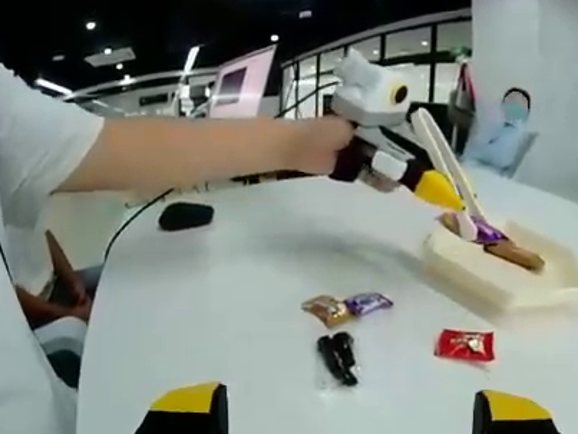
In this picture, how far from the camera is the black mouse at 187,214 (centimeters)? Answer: 47.7cm
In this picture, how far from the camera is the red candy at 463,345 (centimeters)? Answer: 17.8cm
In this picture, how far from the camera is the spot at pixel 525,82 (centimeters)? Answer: 203.0cm
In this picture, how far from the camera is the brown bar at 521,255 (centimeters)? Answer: 28.6cm
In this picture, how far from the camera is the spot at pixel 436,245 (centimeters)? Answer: 32.3cm
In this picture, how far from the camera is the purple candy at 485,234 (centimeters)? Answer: 23.4cm
